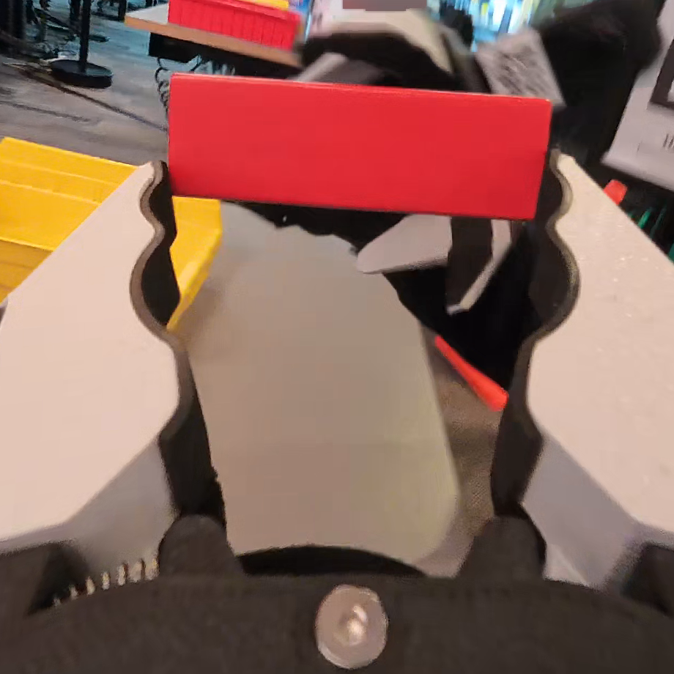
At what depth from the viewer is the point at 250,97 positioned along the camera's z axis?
128 mm

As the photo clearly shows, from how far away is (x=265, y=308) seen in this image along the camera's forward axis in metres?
0.671

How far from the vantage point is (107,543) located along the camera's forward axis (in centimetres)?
7.1

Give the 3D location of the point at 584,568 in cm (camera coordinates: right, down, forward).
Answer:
(2.8, 2.4, 7.3)

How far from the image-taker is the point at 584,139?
2.416 feet

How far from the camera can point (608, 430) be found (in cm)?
7.2

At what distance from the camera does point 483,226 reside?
192mm

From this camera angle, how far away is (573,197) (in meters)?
0.107

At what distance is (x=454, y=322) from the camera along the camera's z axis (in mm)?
348

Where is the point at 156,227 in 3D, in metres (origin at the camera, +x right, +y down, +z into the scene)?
(-0.032, -0.021, 0.104)

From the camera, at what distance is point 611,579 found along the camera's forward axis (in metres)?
0.070

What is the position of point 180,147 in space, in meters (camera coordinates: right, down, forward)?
(-0.037, -0.047, 0.134)
